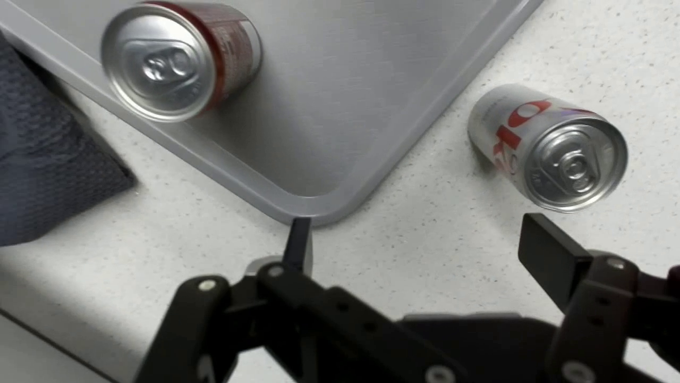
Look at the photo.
the can, width
In centimetres, please. Round it. approx. 6 centimetres
I want to know how far the can is from the camera. In centimetres, please. Round it. approx. 23 centimetres
How long is the can in reality? In centimetres, please. Round it. approx. 11 centimetres
